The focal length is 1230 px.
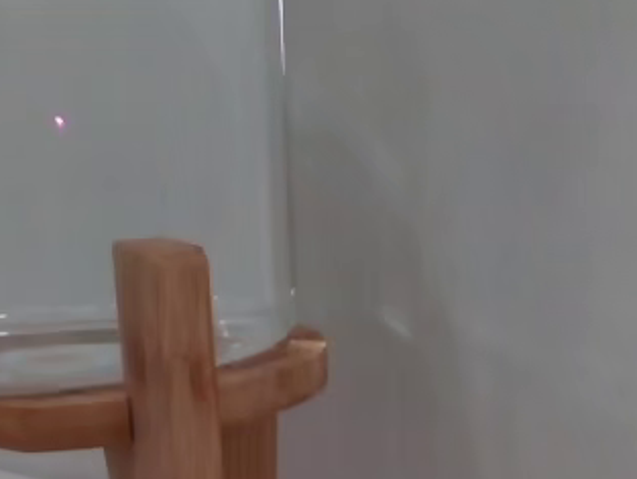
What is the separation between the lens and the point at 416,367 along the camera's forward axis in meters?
0.49

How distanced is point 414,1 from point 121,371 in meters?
0.20

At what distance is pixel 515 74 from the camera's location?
17.53 inches

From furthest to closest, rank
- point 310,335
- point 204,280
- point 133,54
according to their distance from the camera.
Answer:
point 310,335 → point 133,54 → point 204,280

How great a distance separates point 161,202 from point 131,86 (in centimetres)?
3.2

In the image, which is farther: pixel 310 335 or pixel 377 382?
pixel 377 382

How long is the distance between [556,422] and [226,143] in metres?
0.18

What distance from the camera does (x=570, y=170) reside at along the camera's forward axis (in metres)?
0.44

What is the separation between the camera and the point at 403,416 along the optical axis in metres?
0.49

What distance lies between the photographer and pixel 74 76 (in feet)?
1.08

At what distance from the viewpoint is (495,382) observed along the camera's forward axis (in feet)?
1.54

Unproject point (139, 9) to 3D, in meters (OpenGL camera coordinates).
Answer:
(-0.048, 0.061, -0.333)

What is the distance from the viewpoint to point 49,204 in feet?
1.08

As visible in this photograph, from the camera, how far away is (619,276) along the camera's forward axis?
0.43m

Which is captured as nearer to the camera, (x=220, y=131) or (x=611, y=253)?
(x=220, y=131)

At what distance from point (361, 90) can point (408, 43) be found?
0.090ft

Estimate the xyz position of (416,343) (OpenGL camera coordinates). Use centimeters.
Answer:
(3.9, -4.1, -48.7)
